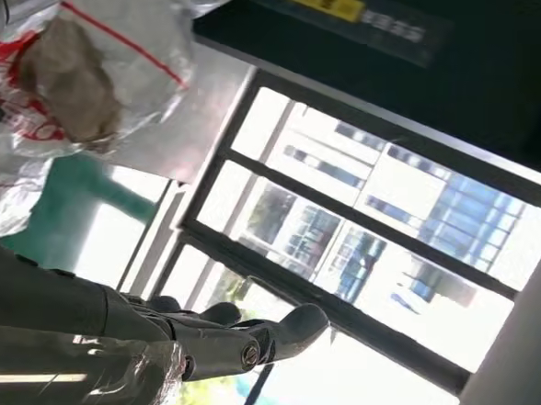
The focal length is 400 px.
> Find the depth of pixel (x=277, y=11). (in centimeters)
41.7 centimeters
> Find the depth of pixel (x=408, y=5). (in centimeters)
39.8 centimeters
> Find the depth of pixel (x=425, y=21). (in centimeters)
39.2 centimeters
